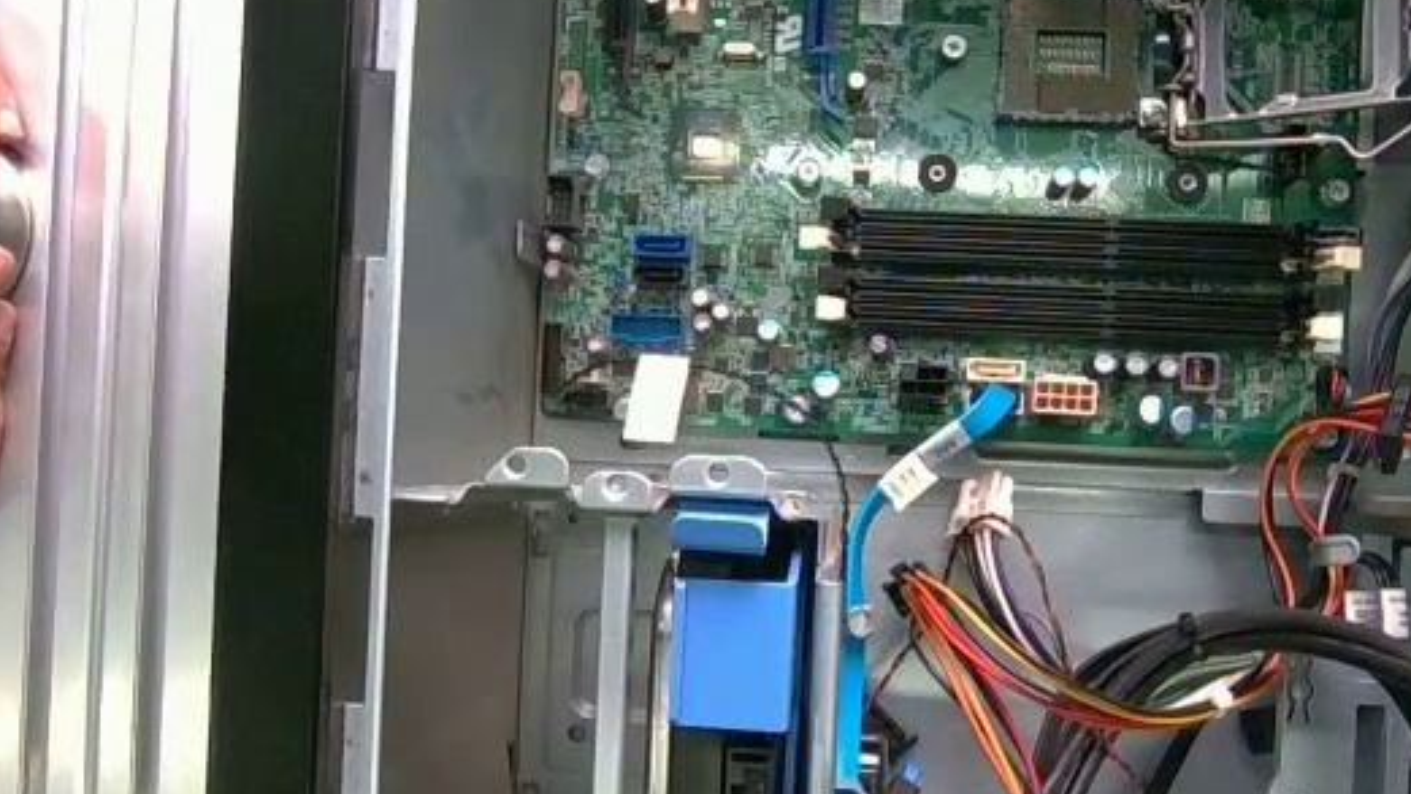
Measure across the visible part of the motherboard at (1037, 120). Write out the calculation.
Actual span ≈ 23.8 cm
Edges: (553, 104), (1354, 132)
Apparent span = √((1354 - 553)² + (132 - 104)²) = 801 px
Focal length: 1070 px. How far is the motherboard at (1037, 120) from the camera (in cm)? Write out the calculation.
Distance from the camera = focal length · actual span / apparent span = 1070 · 23.8 / 801 = 31.8 cm
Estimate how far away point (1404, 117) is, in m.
0.298
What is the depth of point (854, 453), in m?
0.338
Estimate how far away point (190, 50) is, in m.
0.358
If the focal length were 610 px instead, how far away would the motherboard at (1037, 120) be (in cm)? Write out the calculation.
Distance from the camera = focal length · actual span / apparent span = 610 · 23.8 / 801 = 18.1 cm
